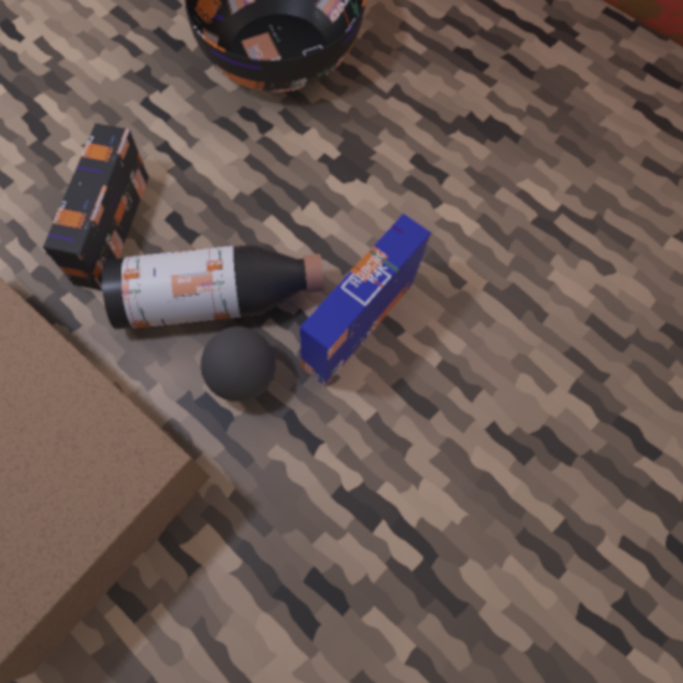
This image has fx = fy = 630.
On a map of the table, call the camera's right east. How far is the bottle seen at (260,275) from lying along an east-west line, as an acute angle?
roughly 8°

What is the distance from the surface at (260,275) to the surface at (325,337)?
roughly 3 inches

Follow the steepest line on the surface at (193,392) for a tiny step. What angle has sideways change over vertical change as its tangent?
roughly 90°

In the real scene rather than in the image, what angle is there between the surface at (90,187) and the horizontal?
roughly 0°

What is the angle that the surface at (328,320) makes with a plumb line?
roughly 90°

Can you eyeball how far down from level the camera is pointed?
roughly 70°

